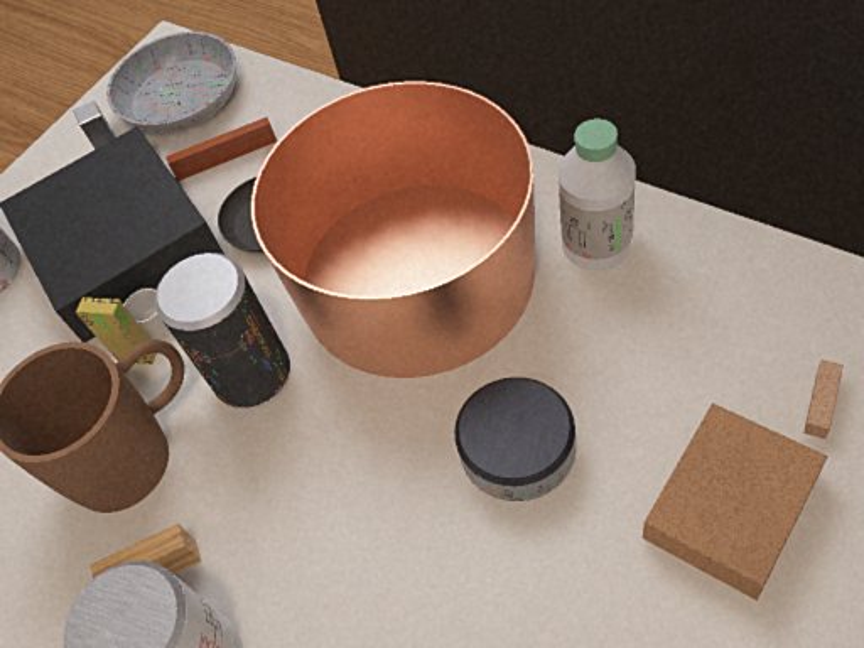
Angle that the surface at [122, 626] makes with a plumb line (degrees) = 90
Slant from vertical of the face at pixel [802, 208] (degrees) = 0
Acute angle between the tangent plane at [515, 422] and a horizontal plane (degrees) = 0
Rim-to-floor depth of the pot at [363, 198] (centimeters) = 11
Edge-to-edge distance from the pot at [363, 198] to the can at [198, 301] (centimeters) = 2
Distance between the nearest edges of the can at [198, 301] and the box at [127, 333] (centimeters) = 6
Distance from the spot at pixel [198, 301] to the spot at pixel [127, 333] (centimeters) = 12
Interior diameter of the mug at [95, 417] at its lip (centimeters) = 8
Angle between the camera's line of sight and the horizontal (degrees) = 55
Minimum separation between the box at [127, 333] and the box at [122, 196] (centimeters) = 3
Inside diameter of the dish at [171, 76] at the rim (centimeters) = 13
